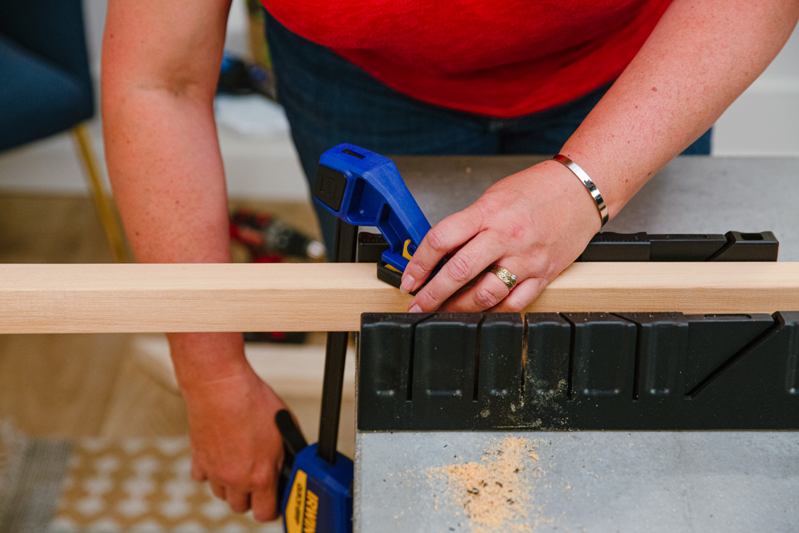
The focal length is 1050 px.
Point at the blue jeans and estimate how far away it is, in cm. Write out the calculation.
Position in the image: (397, 116)
Edge pixels: (279, 96), (707, 151)
Apparent size = sqrt((707 - 279)^2 + (151 - 96)^2) = 432 px
Physical size: about 39.2 cm
Distance = focal length * physical size / apparent size = 1050 * 39.2 / 432 = 95.3 cm
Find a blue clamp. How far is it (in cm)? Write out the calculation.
Position in the image: (371, 199)
Edge pixels: (326, 152), (417, 245)
Apparent size = sqrt((417 - 326)^2 + (245 - 152)^2) = 130 px
Physical size: about 8.8 cm
Distance = focal length * physical size / apparent size = 1050 * 8.8 / 130 = 71.1 cm
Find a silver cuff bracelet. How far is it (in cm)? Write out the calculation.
Position in the image: (586, 183)
Edge pixels: (558, 153), (606, 223)
Apparent size = sqrt((606 - 558)^2 + (223 - 153)^2) = 85 px
Physical size: about 5.9 cm
Distance = focal length * physical size / apparent size = 1050 * 5.9 / 85 = 72.9 cm
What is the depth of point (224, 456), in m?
0.857
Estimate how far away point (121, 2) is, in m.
0.779
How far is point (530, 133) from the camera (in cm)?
95.1
